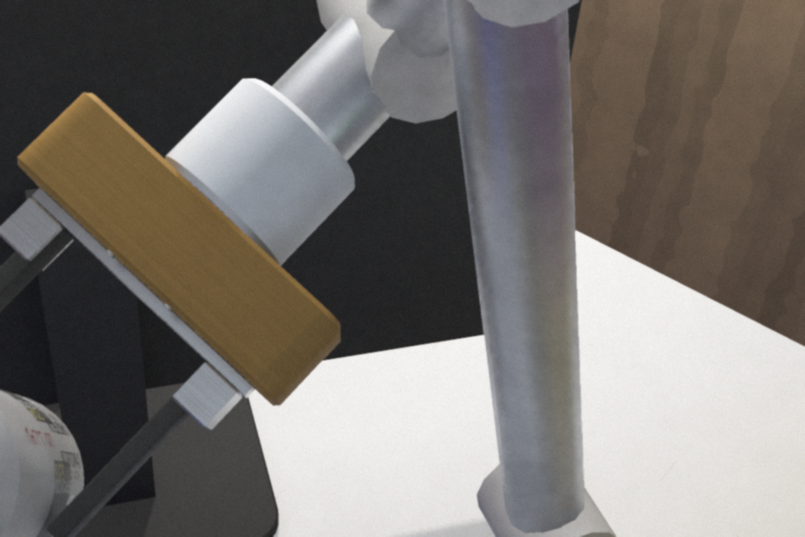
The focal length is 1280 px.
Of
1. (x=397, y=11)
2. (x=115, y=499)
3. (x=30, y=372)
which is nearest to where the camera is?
(x=397, y=11)

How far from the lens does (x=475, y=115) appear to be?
20.68 inches

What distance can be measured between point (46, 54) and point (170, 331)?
0.748ft

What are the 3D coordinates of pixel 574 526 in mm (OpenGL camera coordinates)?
(101, -151, -753)

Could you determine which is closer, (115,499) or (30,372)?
(30,372)

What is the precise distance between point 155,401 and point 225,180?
0.468m

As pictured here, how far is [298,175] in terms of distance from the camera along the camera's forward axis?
55.2 cm

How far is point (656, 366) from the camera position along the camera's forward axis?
3.466 ft

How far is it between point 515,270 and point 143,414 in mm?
358

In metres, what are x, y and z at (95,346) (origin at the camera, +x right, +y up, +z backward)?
(-0.191, -0.048, -0.796)

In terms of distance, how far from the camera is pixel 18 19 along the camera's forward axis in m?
0.662

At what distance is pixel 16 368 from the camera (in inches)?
32.55

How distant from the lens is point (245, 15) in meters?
0.698

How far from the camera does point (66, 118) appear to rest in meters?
0.554

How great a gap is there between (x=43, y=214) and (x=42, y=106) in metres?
0.160

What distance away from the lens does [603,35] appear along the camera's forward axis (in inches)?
55.33

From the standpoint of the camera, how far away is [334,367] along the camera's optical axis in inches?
40.55

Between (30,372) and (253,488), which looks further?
(253,488)

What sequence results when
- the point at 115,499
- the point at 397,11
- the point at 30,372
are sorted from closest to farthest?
the point at 397,11
the point at 30,372
the point at 115,499

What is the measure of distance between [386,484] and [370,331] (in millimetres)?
126

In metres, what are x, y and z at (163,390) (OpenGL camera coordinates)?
(-0.184, -0.094, -0.985)

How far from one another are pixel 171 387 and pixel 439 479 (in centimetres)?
21.9
